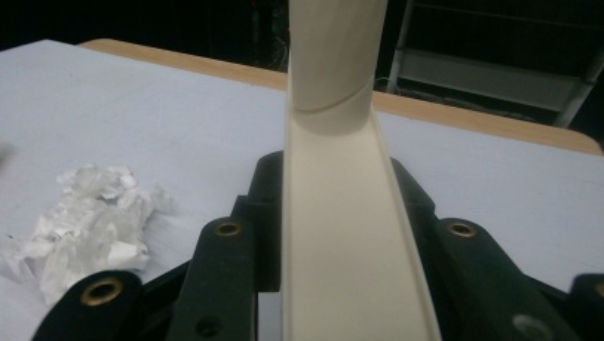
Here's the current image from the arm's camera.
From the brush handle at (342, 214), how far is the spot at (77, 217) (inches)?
9 inches

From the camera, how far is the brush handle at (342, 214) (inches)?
3 inches

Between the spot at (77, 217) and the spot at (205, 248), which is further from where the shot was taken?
the spot at (77, 217)

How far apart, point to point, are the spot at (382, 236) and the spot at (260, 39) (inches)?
70 inches

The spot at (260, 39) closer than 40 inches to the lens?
no

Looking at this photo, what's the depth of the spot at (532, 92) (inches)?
55 inches

